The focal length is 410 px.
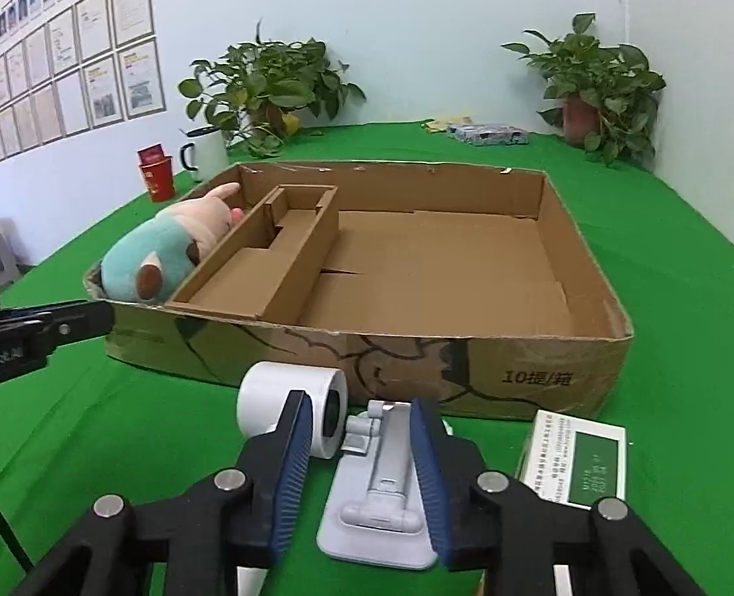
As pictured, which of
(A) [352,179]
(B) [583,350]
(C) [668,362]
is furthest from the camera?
(A) [352,179]

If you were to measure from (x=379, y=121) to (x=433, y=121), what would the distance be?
0.17m

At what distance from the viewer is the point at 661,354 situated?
0.988 ft

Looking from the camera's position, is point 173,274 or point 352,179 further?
point 352,179

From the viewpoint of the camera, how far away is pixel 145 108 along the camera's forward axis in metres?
1.33

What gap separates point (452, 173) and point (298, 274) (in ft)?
0.92

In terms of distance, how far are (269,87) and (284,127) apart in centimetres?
12.7

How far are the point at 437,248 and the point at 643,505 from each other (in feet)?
1.13

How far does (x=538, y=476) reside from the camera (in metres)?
0.18

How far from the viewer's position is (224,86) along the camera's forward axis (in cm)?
107.2

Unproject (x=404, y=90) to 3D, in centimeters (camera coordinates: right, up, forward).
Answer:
(11.8, 63.9, 113.9)

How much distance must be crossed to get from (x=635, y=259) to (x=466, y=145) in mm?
586

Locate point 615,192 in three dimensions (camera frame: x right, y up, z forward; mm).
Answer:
(476, 201, 655)

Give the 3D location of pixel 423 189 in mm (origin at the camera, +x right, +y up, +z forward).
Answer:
(76, 146, 531)

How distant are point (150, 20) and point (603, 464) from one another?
1.75 metres

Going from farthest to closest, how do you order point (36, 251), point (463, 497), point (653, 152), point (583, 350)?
point (36, 251) > point (653, 152) > point (583, 350) > point (463, 497)

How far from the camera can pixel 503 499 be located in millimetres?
70

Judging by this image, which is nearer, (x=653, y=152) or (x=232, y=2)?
(x=653, y=152)

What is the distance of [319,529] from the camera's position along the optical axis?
0.674 ft

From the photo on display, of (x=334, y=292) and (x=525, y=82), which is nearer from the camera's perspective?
(x=334, y=292)

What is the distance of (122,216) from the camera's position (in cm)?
68.4

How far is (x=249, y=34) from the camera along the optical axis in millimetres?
1110

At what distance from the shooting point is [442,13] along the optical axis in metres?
0.97
